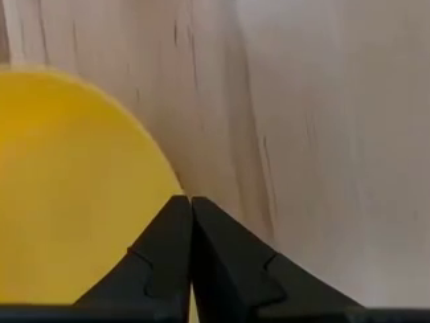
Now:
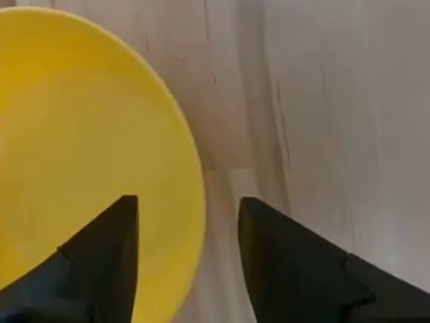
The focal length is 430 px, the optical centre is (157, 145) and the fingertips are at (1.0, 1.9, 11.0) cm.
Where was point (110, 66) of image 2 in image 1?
[101, 116]
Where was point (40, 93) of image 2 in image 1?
[32, 140]
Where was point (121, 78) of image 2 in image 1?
[112, 127]
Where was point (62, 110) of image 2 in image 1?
[54, 158]
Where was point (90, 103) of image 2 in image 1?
[82, 151]
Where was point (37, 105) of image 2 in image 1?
[29, 152]
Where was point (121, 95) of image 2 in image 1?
[112, 144]
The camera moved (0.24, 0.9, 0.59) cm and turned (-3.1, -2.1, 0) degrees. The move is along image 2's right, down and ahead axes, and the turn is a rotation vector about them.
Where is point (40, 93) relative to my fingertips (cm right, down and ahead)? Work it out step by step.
Match in image 1: (32, 140)
Lens distortion: small
Without the rotation = (32, 140) rotated by (3.1, 2.1, 0) degrees = (49, 117)
Shift in y = 117 − 93 = 24 px
Pixels from centre = 117 − 145 = -28 px
Depth = (focal length × move down − pixels from centre × move ahead) ÷ shift = (430 × 0.9 − (-28) × 0.59) ÷ 24 = (387 − (-16.52)) ÷ 24 = 403.52 ÷ 24 = 16.8 cm
Right of the camera = (x − centre x) × depth ÷ focal length = (40 − 157) × 16.8 ÷ 430 = -4.6 cm
Down from the camera = (y − centre y) × depth ÷ focal length = (93 − 145) × 16.8 ÷ 430 = -2.0 cm
From the fingertips = (right, down, depth) − fingertips = (-4.6, -2.0, 16.8) − (1.0, 1.9, 11.0) = (-5.6, -3.9, 5.8) cm
Is that point where the fingertips would close? no
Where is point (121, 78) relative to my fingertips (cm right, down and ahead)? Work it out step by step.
Match in image 1: (112, 127)
Lens distortion: small
Without the rotation = (112, 127) rotated by (3.1, 2.1, 0) degrees = (128, 104)
Shift in y = 104 − 78 = 26 px
Pixels from centre = 104 − 145 = -41 px
Depth = (focal length × move down − pixels from centre × move ahead) ÷ shift = (430 × 0.9 − (-41) × 0.59) ÷ 26 = (387 − (-24.19)) ÷ 26 = 411.19 ÷ 26 = 15.8 cm
Right of the camera = (x − centre x) × depth ÷ focal length = (121 − 157) × 15.8 ÷ 430 = -1.3 cm
Down from the camera = (y − centre y) × depth ÷ focal length = (78 − 145) × 15.8 ÷ 430 = -2.5 cm
From the fingertips = (right, down, depth) − fingertips = (-1.3, -2.5, 15.8) − (1.0, 1.9, 11.0) = (-2.3, -4.4, 4.8) cm
Is that point where the fingertips would close? no
